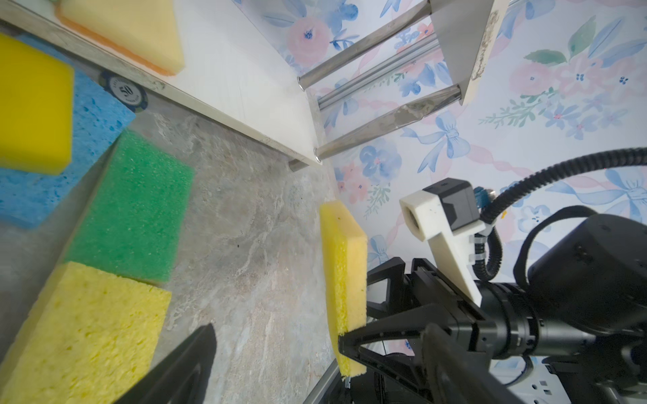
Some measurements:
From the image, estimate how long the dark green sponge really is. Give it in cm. 11.3
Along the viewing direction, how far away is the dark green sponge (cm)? 18.1
